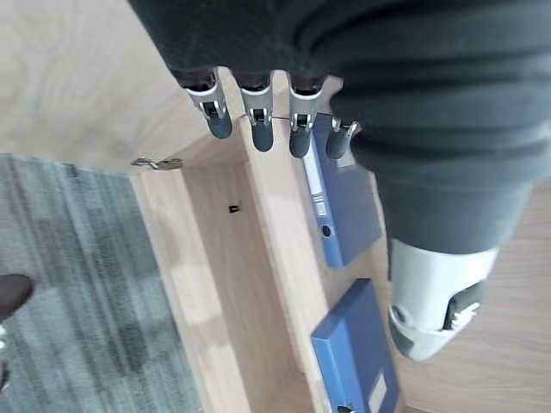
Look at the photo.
Query: Can you tell how far pixel [194, 216] is from the camera? Round it.
Result: Roughly 31 inches
Query: the depth at pixel [328, 338]? Round it.
Result: Roughly 19 inches
Query: Taking pixel [479, 39] as the reference, how far behind it is pixel [13, 131] in depth? Round it.
Result: Roughly 16 inches
Query: Which is the more faraway one, pixel [39, 248] or pixel [48, 40]?
Result: Pixel [39, 248]
Query: Report the depth value at pixel [48, 243]. Round it.
Result: Roughly 23 inches
